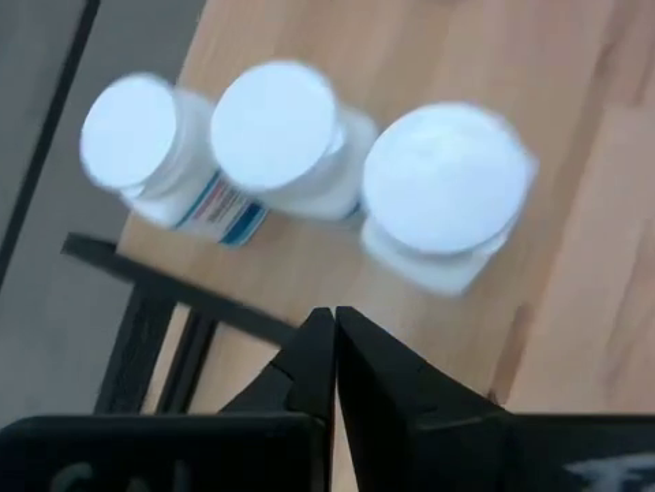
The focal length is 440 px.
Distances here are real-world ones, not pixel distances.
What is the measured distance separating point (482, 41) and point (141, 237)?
187mm

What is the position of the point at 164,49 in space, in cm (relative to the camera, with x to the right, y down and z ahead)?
(-54.4, -65.2, 143.0)

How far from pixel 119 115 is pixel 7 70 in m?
2.018

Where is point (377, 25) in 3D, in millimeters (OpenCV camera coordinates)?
(23, -105, 214)

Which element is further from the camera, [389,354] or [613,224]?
[613,224]

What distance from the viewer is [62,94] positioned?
1537 mm

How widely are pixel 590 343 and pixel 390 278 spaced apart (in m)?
0.187

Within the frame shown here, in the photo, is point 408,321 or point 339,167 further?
point 408,321

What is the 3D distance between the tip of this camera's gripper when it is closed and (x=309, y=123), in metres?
0.057

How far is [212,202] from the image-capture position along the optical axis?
16.2 centimetres

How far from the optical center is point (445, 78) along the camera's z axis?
0.652 ft

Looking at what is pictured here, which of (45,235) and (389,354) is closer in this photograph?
(389,354)

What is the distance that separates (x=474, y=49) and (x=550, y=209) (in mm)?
161

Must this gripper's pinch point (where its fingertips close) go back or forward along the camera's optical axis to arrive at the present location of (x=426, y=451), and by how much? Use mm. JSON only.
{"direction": "back", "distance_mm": 58}

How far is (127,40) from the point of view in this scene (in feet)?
4.858

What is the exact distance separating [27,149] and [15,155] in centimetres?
6.4

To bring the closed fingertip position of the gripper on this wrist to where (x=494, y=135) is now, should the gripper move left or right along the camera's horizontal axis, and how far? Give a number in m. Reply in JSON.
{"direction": "right", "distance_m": 0.038}

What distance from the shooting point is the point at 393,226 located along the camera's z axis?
0.359 feet

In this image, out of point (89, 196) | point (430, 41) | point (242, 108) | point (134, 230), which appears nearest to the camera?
point (242, 108)

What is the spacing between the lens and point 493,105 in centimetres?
18.9

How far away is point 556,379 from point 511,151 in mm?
247

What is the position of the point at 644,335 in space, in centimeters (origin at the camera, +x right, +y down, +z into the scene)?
(19.8, 5.6, 29.1)

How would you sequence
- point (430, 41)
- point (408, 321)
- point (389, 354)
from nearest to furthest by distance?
point (389, 354) < point (408, 321) < point (430, 41)

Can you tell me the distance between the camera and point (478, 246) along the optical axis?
0.349ft

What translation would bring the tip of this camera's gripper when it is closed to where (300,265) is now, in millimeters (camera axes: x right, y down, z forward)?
(-13, -11, 90)

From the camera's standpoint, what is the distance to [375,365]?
7.4 cm

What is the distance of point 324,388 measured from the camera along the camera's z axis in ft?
0.215
